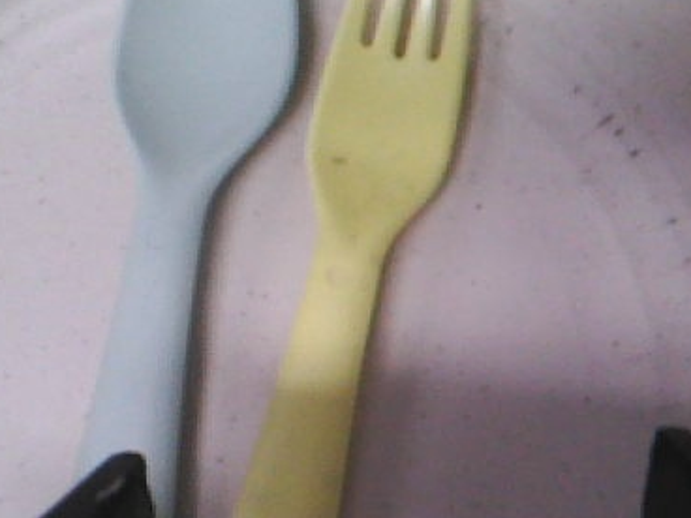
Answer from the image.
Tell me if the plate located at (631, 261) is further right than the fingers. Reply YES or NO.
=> YES
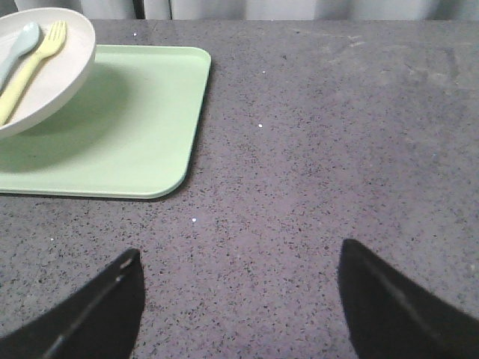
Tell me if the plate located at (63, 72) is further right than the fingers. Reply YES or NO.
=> NO
